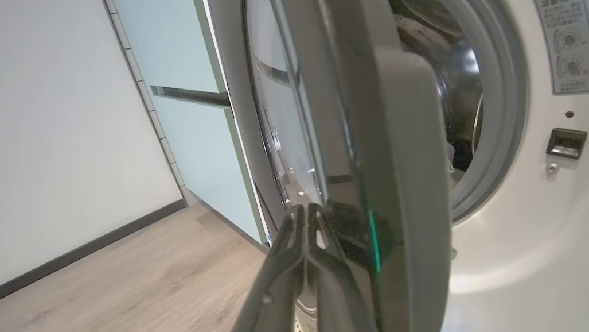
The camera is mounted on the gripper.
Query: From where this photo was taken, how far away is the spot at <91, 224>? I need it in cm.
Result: 102.1 cm
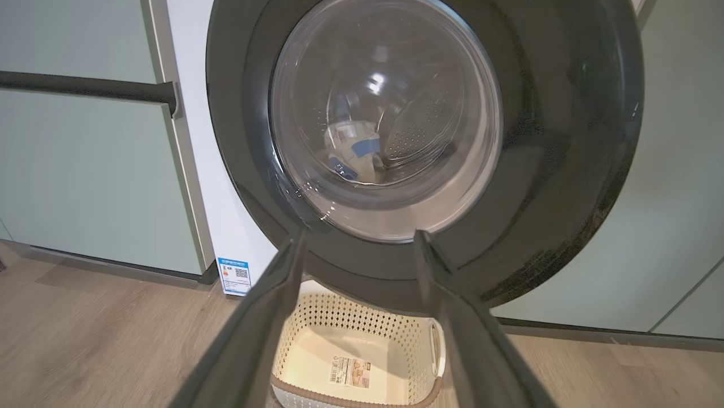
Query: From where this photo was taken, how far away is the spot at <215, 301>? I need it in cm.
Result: 68.5 cm
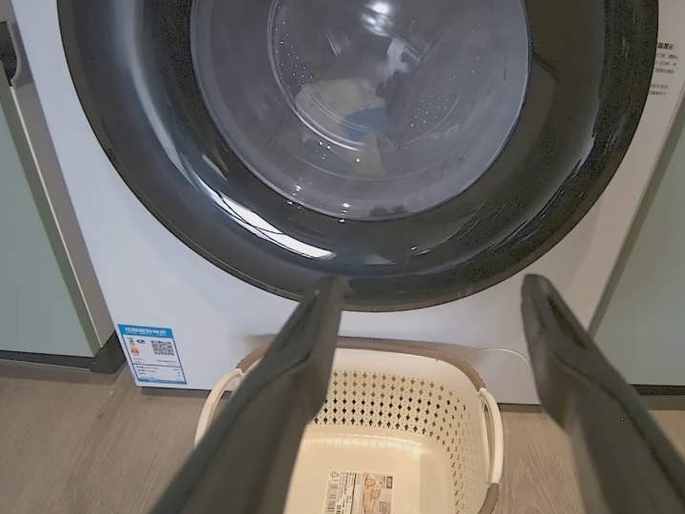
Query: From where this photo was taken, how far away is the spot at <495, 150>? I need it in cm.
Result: 41.1 cm
